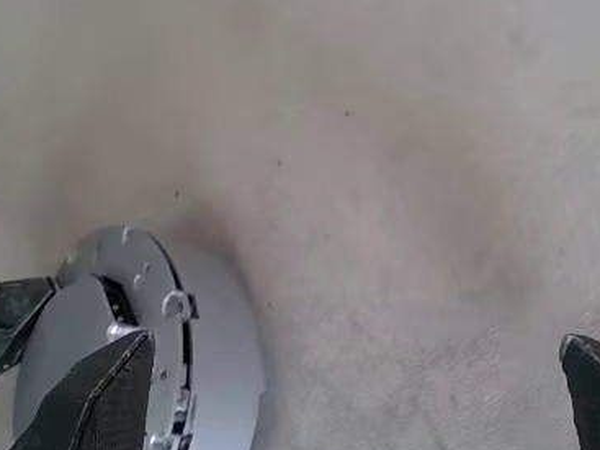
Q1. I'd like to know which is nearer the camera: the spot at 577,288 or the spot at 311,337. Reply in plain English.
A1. That would be the spot at 577,288.

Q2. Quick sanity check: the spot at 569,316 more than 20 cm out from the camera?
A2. no

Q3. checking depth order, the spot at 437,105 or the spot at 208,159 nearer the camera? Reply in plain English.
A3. The spot at 437,105 sits closer.

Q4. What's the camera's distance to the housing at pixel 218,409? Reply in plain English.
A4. Looks like 16.6 cm.

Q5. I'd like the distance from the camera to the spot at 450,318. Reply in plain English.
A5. 14.5 cm from the camera.

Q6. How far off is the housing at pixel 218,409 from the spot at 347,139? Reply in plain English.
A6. Straight line: 8.1 cm.

